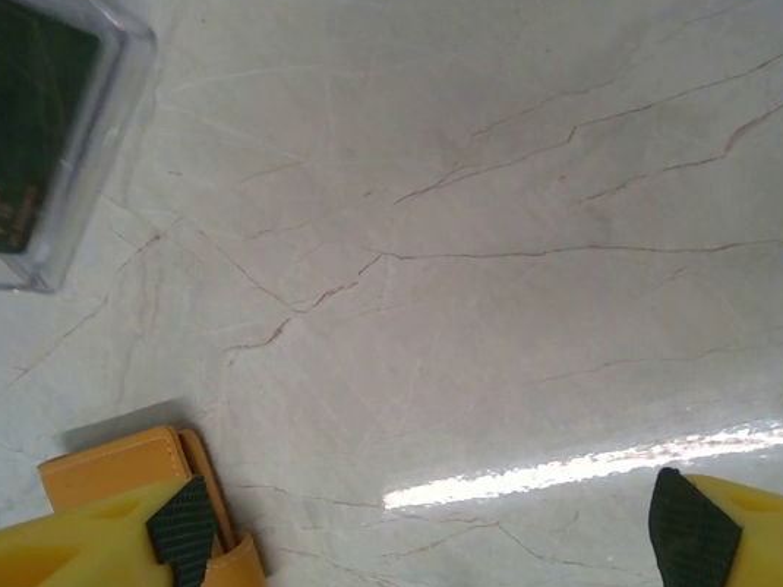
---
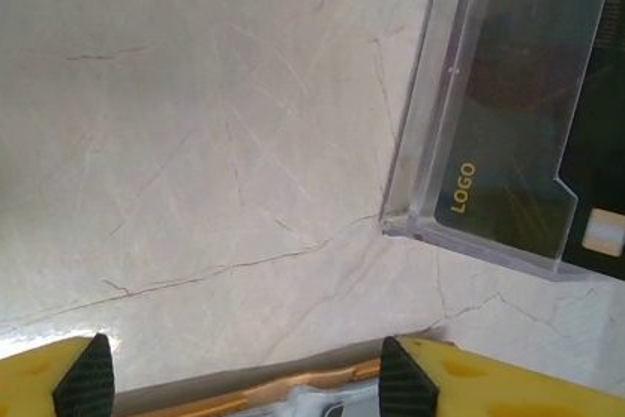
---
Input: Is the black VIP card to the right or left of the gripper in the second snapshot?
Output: right
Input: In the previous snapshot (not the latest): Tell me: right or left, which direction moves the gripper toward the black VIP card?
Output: left
